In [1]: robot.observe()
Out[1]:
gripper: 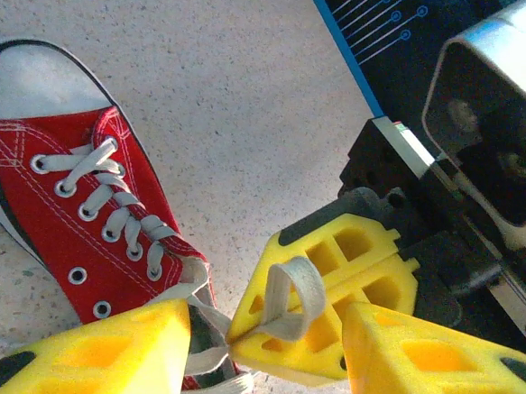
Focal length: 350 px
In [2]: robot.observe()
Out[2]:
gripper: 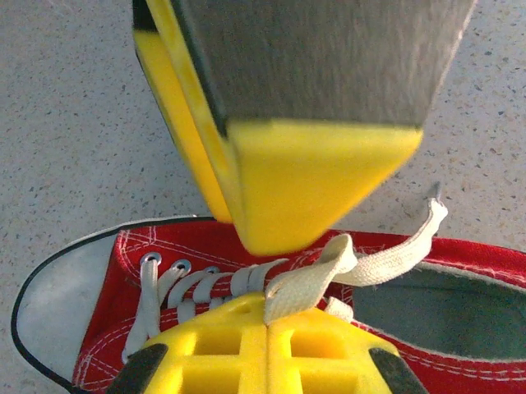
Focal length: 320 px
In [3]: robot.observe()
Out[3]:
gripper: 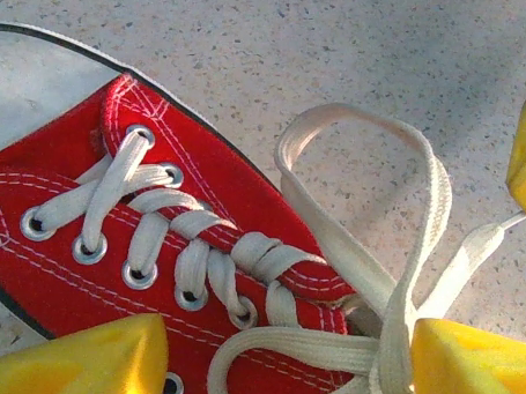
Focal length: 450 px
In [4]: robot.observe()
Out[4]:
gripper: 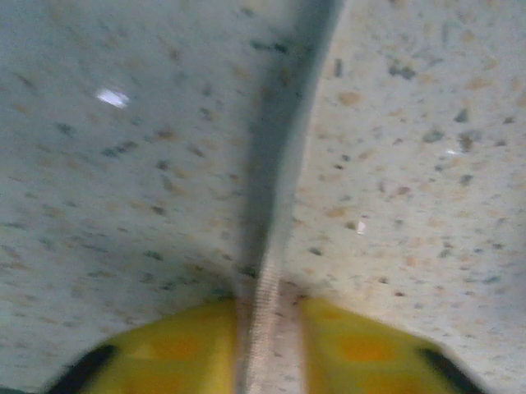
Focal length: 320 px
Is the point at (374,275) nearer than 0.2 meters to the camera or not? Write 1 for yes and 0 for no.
1
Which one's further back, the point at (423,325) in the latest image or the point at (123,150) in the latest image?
The point at (423,325) in the latest image.
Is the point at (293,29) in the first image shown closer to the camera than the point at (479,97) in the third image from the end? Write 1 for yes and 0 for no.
0
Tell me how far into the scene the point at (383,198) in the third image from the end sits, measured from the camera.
Around 0.18 meters.
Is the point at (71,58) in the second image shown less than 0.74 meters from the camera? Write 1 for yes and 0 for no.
1
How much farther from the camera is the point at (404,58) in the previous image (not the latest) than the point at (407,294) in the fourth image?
0.16 meters.
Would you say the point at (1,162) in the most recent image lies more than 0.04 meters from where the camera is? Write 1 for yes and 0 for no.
1
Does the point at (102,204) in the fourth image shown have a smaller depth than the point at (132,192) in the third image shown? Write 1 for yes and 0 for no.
1
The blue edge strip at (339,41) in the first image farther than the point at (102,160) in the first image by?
Around 0.46 meters.
